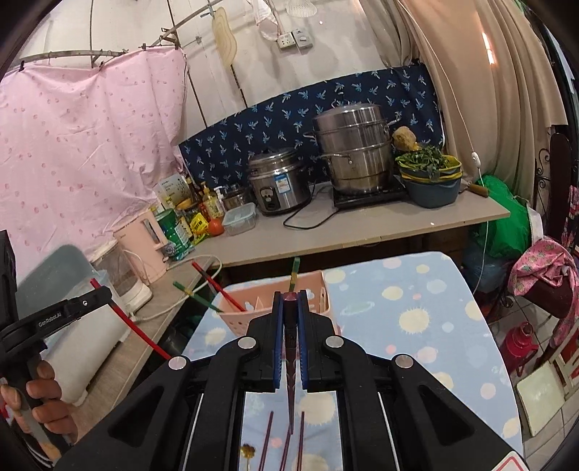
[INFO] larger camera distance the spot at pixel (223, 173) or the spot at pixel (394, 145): The spot at pixel (223, 173).
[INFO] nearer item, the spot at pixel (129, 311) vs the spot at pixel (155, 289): The spot at pixel (129, 311).
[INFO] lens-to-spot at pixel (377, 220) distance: 68.6cm.
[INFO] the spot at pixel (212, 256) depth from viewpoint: 77.0cm.
